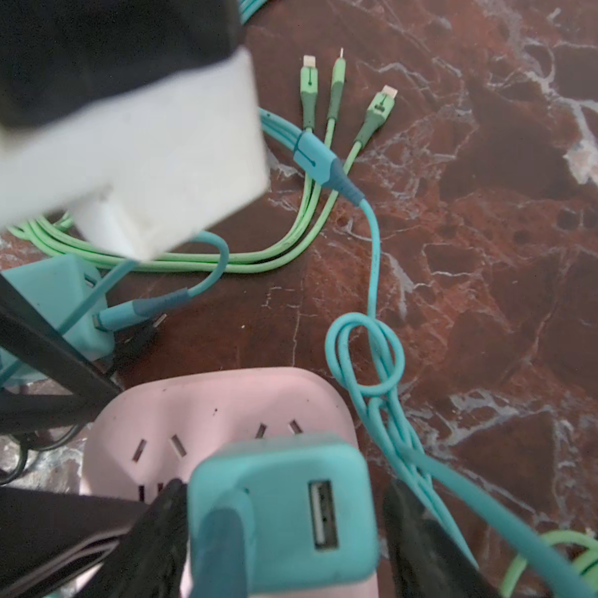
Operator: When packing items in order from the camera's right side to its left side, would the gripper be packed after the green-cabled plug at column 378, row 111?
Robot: Yes
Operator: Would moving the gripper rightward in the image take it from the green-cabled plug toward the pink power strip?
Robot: No
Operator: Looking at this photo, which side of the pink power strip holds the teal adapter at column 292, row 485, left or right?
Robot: Right
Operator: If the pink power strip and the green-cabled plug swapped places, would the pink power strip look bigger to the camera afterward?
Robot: No
